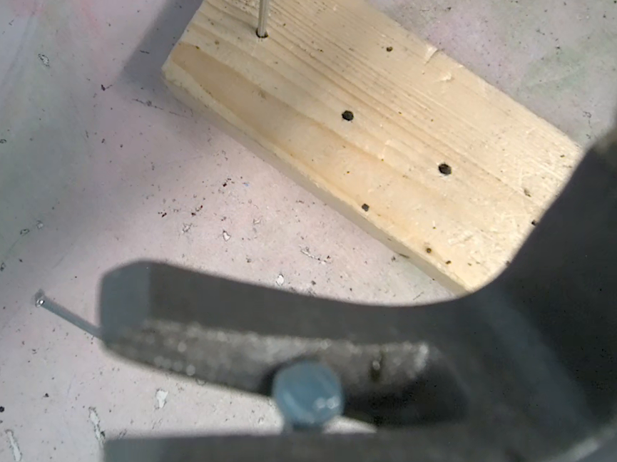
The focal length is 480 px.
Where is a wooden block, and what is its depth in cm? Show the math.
Position in the image: (358, 108)
Endpoints: (314, 192), (418, 37)
Apparent size = √((418 − 314)² + (192 − 37)²) = 187 px
True size ≈ 8.1 cm
Depth = focal length × true size ÷ apparent size = 480 × 8.1 ÷ 187 = 20.8 cm
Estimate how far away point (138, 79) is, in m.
0.26
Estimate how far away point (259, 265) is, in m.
0.25
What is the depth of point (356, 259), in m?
0.25
